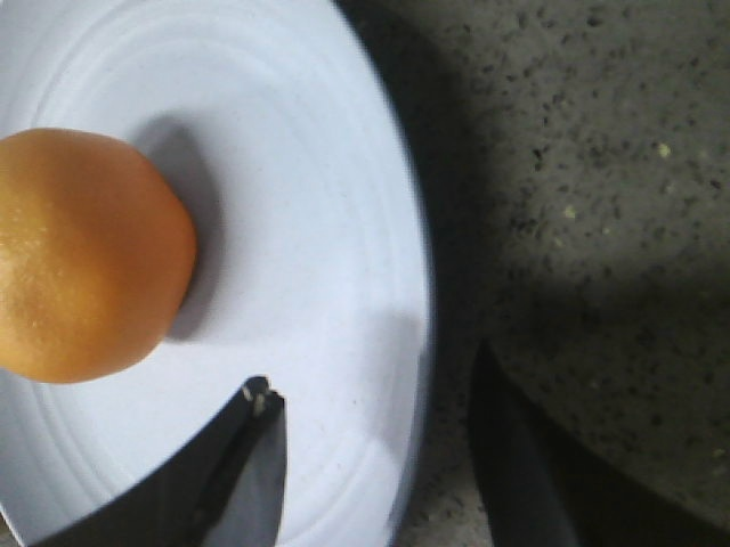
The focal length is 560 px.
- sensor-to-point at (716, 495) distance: 4.5 inches
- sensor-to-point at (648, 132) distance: 4.7 inches
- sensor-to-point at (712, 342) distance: 4.5 inches
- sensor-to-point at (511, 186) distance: 5.3 inches
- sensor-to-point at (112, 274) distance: 5.8 inches
